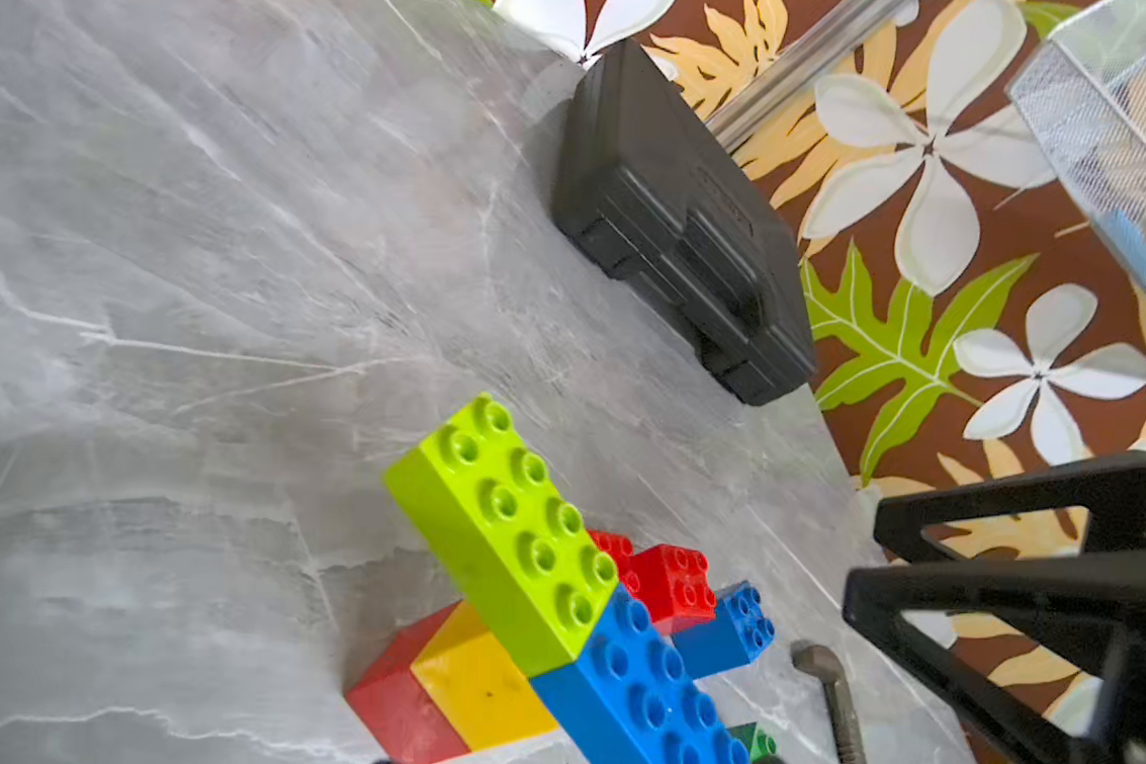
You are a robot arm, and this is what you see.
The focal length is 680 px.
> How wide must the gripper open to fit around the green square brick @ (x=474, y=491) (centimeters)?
3.4
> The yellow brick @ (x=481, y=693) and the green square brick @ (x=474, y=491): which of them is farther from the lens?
yellow brick
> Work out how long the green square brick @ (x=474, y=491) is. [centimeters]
6.1
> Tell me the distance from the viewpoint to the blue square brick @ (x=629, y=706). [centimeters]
17.5
